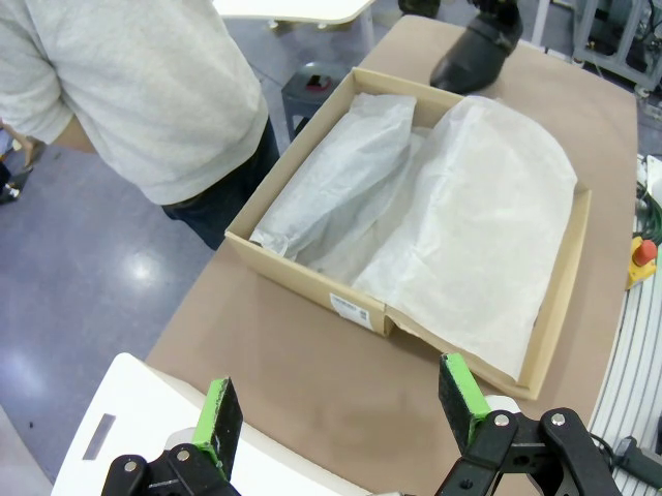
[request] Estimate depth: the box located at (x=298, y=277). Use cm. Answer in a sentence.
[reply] The box located at (x=298, y=277) is at a depth of 42.9 centimeters.
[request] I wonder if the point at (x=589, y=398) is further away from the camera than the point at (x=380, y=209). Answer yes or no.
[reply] no
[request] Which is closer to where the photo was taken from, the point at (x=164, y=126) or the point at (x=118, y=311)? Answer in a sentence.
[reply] Of the point at (x=164, y=126) and the point at (x=118, y=311), the lower depth value goes to the point at (x=164, y=126).
